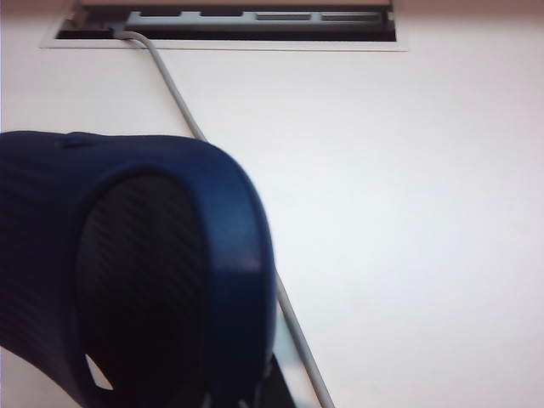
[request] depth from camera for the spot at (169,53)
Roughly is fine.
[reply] 411 mm.
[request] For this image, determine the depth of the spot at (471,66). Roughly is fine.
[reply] 378 mm.
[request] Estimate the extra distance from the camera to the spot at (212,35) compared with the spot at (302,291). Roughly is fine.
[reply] 152 mm.
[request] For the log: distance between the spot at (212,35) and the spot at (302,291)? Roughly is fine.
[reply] 302 mm.
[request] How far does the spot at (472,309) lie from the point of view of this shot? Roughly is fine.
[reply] 261 mm.
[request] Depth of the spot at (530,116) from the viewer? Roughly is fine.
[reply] 343 mm.
